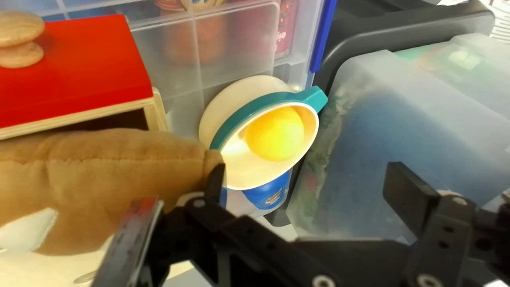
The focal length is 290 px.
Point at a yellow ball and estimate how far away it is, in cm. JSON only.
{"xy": [274, 133], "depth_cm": 31.9}
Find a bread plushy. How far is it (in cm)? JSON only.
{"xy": [99, 171], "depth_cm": 13.0}
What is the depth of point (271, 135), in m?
0.32
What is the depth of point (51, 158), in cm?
12.8
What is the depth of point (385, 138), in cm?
39.8
